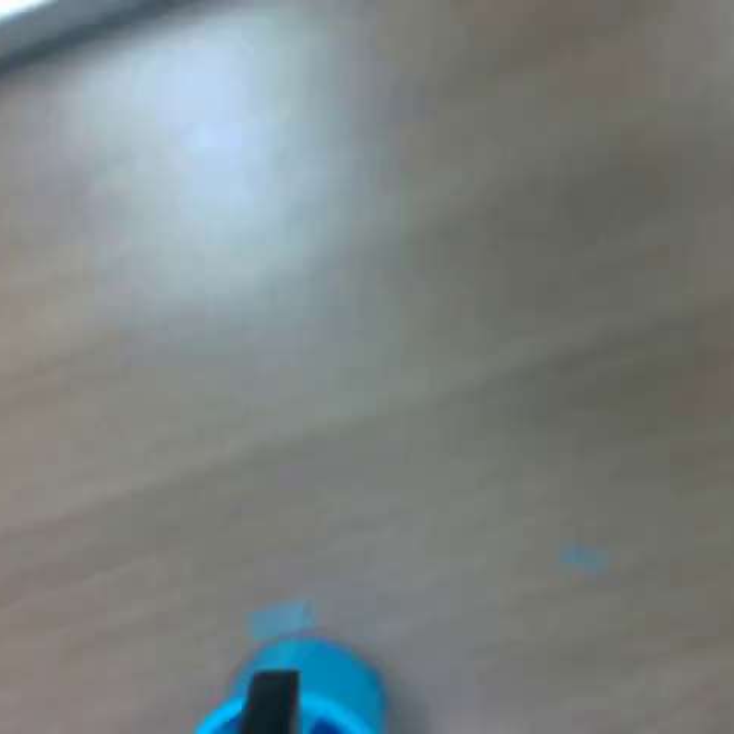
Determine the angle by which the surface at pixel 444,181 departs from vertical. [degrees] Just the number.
90
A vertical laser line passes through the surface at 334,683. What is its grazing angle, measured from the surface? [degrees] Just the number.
6
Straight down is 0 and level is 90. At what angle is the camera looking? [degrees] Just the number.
11
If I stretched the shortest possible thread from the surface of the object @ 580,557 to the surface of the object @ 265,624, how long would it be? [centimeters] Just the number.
13.2
